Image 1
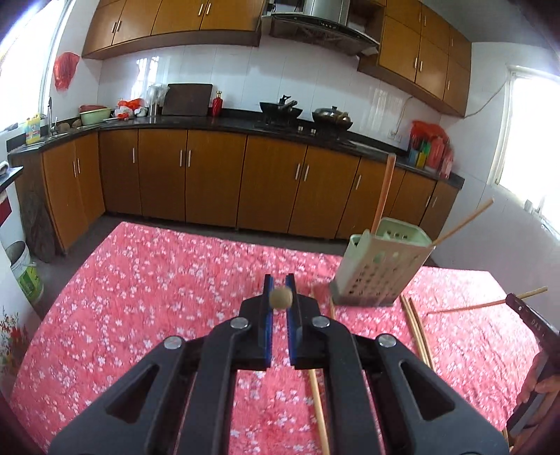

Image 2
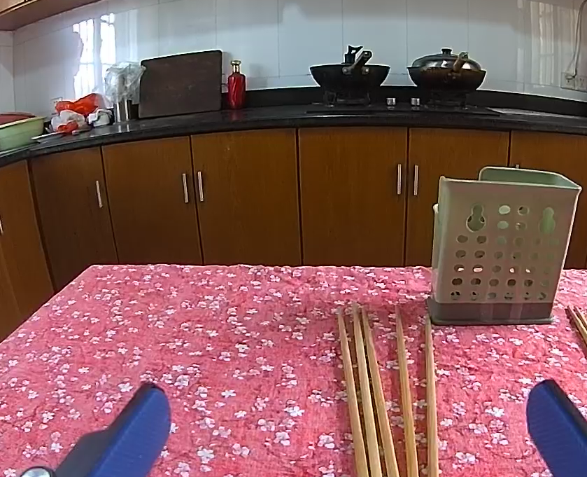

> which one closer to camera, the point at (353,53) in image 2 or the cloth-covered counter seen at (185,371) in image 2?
cloth-covered counter seen at (185,371) in image 2
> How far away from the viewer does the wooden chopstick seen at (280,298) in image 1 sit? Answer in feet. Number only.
0.3
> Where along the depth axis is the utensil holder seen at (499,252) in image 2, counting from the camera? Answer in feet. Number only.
1.2
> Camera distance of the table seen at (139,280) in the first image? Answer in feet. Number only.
0.9
